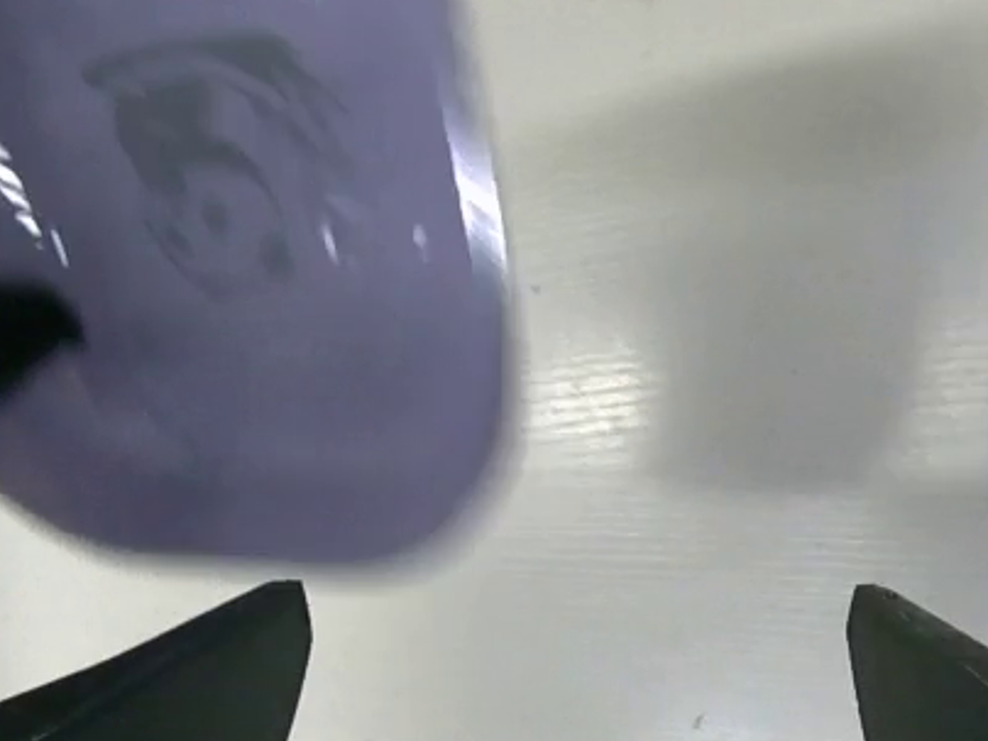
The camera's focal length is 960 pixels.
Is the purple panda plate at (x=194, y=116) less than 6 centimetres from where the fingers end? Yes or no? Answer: no
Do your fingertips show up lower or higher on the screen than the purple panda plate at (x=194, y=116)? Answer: lower
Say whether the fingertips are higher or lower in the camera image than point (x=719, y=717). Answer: higher
